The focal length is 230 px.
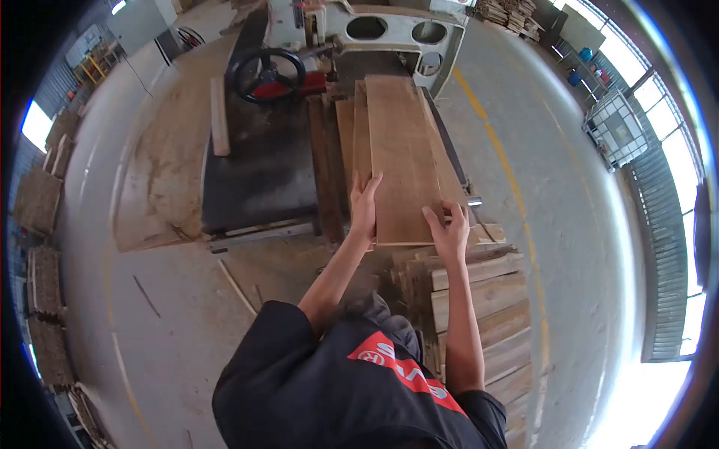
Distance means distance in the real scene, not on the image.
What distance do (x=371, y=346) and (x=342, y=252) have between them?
19.1 centimetres

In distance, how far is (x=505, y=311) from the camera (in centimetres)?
86.3

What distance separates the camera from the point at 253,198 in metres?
0.682

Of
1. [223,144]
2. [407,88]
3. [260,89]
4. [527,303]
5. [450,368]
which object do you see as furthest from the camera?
[527,303]

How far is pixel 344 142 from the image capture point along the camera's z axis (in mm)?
666

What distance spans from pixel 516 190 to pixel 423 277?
142.4 cm

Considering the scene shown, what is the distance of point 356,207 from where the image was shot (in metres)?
0.457

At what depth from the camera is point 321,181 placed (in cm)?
63.0

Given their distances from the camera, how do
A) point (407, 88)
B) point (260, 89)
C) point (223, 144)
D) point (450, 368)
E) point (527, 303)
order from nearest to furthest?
point (450, 368) → point (407, 88) → point (223, 144) → point (260, 89) → point (527, 303)

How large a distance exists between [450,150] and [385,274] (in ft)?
2.962

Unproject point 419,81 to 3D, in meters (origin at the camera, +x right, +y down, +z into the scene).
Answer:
(0.264, -0.680, 0.829)

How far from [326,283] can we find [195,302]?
54.46 inches

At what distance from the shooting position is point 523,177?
5.486 ft

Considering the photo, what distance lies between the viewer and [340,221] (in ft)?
2.067

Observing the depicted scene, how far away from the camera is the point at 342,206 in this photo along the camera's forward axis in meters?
0.632

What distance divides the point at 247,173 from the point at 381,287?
1012 millimetres

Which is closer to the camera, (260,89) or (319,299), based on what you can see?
(319,299)

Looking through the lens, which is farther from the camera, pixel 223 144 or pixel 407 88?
pixel 223 144

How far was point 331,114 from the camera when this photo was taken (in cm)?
70.1

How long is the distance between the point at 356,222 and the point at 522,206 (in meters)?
1.842

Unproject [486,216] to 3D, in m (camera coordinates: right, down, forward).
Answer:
(0.964, -0.144, 1.552)

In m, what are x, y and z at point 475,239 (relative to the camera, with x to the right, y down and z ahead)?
(0.822, 0.030, 1.482)

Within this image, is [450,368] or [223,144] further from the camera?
[223,144]
